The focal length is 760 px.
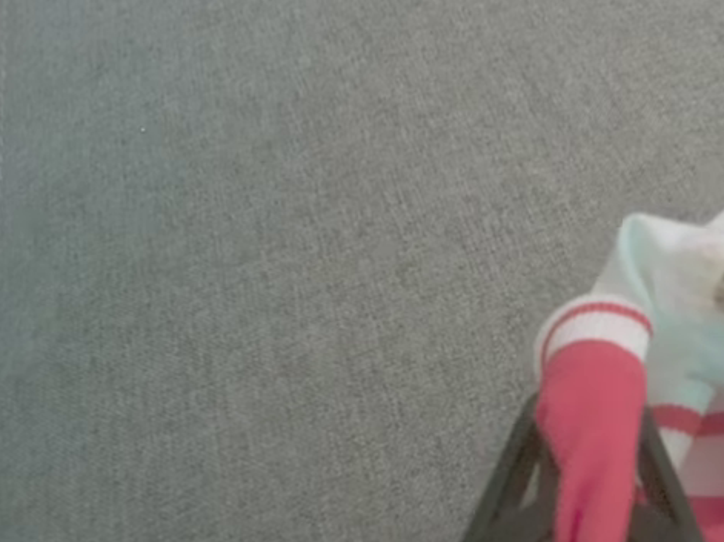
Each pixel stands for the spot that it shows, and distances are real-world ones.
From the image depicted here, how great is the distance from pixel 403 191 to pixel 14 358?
0.094m

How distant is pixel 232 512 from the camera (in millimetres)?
151

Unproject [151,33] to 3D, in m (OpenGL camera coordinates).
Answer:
(-0.060, 0.071, -0.261)

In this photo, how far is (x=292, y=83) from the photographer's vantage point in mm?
228

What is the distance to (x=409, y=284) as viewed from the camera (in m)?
0.172

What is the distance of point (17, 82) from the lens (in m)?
0.261

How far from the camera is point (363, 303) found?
172mm

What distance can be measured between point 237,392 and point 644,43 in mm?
144

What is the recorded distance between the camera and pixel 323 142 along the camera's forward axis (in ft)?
0.685

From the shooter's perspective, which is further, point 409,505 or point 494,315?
point 494,315

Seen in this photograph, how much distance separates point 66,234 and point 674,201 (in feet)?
0.490

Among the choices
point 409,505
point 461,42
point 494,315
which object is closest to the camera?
point 409,505

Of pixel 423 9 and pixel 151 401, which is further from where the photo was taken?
pixel 423 9

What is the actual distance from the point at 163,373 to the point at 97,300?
3.0 centimetres

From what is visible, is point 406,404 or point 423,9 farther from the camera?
point 423,9

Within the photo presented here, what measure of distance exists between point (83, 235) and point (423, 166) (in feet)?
0.279

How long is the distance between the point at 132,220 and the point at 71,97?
6.0 centimetres

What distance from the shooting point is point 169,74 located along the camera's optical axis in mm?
245

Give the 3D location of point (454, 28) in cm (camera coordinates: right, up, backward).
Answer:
(2.7, 7.0, -22.8)

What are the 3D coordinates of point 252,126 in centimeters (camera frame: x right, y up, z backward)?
(-2.7, 3.8, -22.0)

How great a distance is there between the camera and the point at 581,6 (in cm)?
22.4

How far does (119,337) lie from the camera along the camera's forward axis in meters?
0.187

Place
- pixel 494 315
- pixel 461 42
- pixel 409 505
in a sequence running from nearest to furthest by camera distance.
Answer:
pixel 409 505 → pixel 494 315 → pixel 461 42
